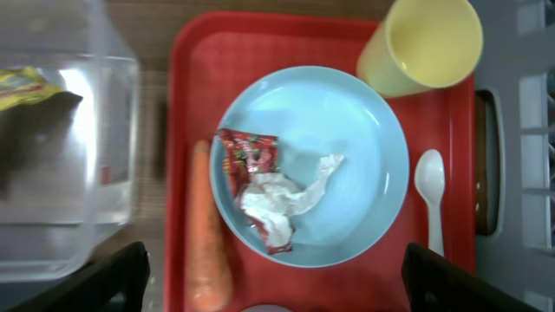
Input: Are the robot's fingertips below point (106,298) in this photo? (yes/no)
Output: No.
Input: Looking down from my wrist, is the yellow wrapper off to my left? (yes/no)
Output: Yes.
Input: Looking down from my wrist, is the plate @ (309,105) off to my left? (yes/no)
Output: No.
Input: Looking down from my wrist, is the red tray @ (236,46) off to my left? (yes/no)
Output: Yes.
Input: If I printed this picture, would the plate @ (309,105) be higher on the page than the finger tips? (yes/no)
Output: Yes.
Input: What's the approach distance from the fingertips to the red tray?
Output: Roughly 22.4cm.
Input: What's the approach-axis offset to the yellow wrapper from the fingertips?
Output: Roughly 16.2cm.
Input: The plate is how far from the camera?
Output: Roughly 27.5cm.
